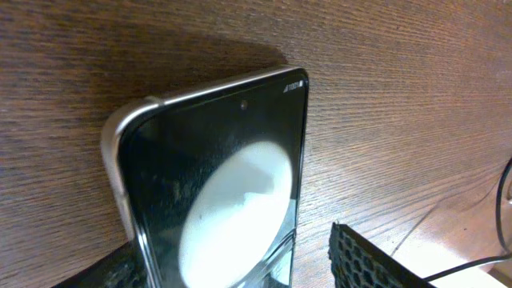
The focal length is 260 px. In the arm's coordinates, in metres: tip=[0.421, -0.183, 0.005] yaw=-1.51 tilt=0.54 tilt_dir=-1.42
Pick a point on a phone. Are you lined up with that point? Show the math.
Phone: pixel (203, 143)
Spot straight below the gripper: (246, 227)
Gap right in the image: about -0.016 m
Gap up in the image: about 0.040 m
Image right, in the arm's axes = (cos(yaw), sin(yaw)) = (cos(-1.51), sin(-1.51)) = (0.061, -0.998)
Image up, in the arm's axes = (-sin(yaw), cos(yaw)) = (0.998, 0.061)
Move = gap right * image right + gap up * image up = -0.016 * (0.061, -0.998) + 0.040 * (0.998, 0.061) = (0.039, 0.018) m
Target = tip + move = (0.421, -0.183) + (0.039, 0.018) = (0.460, -0.165) m
Distance to move = sqrt(0.039^2 + 0.018^2) = 0.043 m
Lined up (within 0.02 m)? 0.043 >= 0.02, so no
